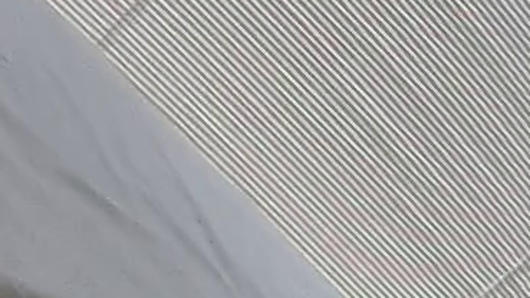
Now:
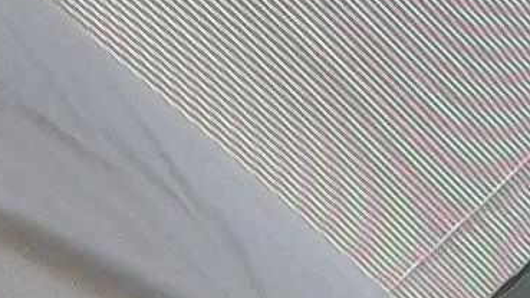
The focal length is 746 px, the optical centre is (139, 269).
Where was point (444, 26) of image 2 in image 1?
[493, 99]
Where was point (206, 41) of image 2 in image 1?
[251, 100]
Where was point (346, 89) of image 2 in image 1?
[390, 158]
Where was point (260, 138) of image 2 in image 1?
[300, 202]
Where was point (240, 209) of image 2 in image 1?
[275, 279]
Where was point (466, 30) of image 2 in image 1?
[515, 105]
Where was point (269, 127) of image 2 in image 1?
[309, 191]
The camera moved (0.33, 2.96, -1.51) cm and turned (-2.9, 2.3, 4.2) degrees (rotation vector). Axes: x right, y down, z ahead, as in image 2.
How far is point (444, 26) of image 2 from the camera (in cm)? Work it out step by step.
In image 1: (493, 99)
Lens distortion: too large to triangulate
Estimated depth: about 116.4 cm
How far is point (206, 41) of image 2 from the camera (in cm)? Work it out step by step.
In image 1: (251, 100)
Lens distortion: too large to triangulate
Estimated depth: about 117.9 cm
